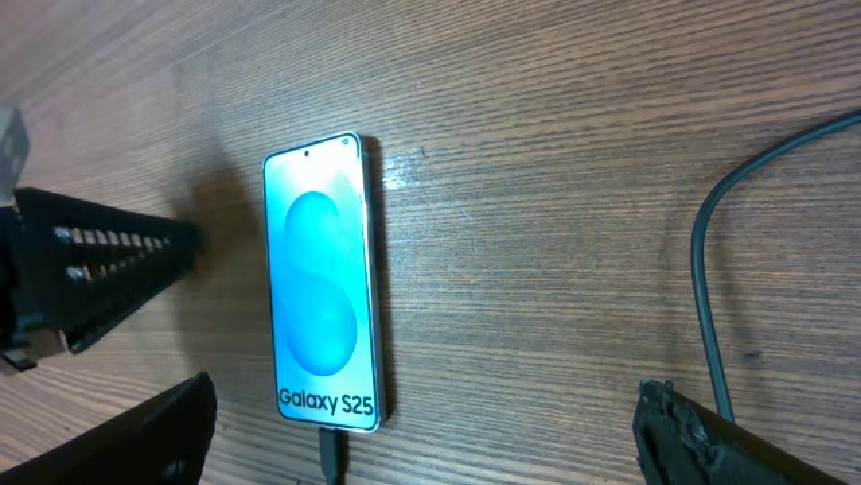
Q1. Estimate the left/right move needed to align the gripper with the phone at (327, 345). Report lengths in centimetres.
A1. 5.0 centimetres to the left.

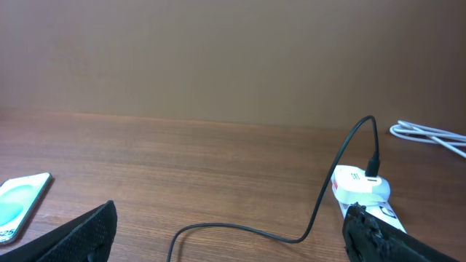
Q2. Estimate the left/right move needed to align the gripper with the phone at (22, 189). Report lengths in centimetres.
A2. 33.5 centimetres to the left.

